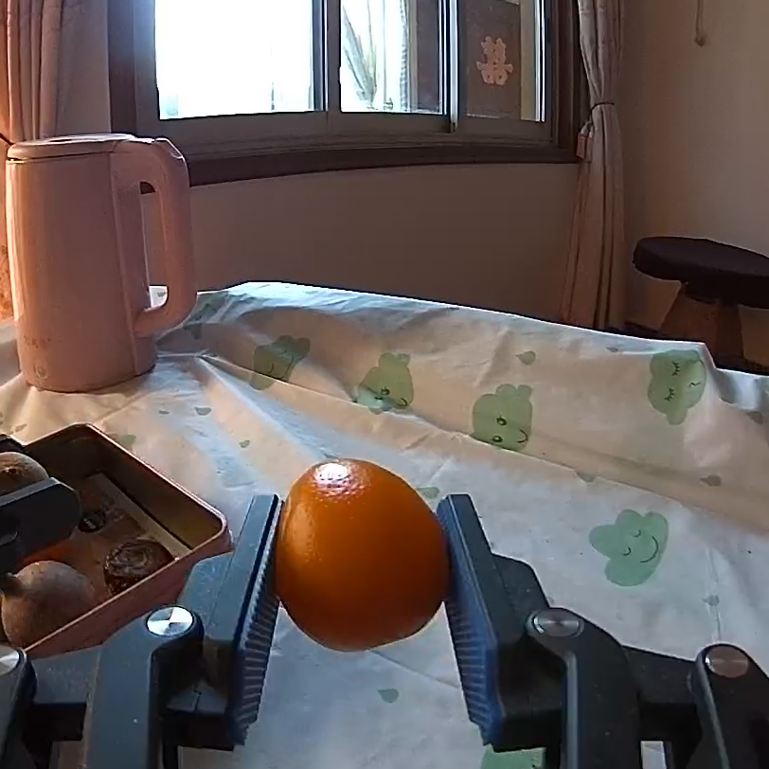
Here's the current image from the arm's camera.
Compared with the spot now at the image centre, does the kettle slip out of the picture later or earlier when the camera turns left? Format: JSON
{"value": "later"}
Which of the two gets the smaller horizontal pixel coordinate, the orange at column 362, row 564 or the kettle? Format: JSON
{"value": "the kettle"}
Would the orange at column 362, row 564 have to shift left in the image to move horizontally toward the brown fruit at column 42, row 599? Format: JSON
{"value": "yes"}
